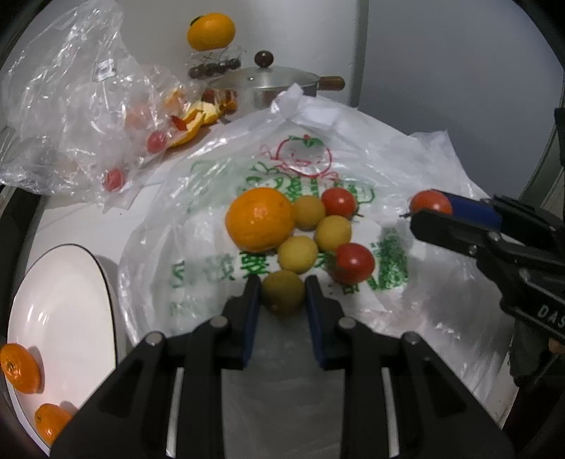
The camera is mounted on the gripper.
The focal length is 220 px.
To reach the small yellow-green fruit at (283, 290), which is stationary, would the printed plastic bag at (353, 148) move closer to the camera or farther from the camera?
=> Closer.
Assess: is the small yellow-green fruit at (283, 290) narrow enough for a finger spread of 1 centimetre? (yes/no)
=> No.
For reaching the small yellow-green fruit at (283, 290), does the printed plastic bag at (353, 148) go up or down in the picture?
=> Down.
